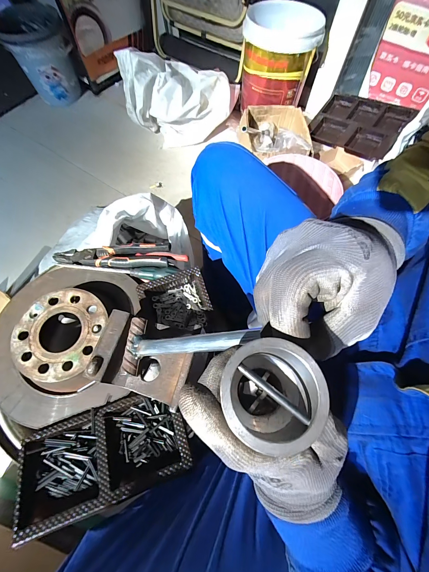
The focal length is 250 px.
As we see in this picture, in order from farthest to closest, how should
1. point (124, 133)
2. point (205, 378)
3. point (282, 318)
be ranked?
point (124, 133)
point (205, 378)
point (282, 318)

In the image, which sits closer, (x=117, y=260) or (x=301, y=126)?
(x=117, y=260)

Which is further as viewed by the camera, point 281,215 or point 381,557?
point 281,215

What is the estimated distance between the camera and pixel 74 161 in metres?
1.026

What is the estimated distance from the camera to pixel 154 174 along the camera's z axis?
103.0cm

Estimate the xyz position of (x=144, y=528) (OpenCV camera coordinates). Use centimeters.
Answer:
(-7.1, 24.7, 25.4)

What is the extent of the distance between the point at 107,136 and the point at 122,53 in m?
0.370

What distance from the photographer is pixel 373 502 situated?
0.677ft

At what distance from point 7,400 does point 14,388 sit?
1.8 cm

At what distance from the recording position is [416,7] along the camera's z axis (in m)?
0.643

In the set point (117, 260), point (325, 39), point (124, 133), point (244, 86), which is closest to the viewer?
point (117, 260)

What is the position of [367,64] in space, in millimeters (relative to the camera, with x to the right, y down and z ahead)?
(606, -880, 989)

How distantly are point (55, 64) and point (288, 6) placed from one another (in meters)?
0.899

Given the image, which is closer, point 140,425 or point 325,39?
point 140,425

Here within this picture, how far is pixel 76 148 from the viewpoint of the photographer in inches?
42.04

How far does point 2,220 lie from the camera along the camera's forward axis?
910 mm

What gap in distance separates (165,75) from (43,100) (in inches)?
24.24

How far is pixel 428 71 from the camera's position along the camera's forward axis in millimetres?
757

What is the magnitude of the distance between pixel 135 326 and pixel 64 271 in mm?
215

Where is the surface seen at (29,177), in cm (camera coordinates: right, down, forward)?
(-72.2, -42.1, 97.2)

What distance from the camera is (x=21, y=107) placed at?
1111mm

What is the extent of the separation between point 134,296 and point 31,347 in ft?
0.553

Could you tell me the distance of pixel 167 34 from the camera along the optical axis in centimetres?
121.4
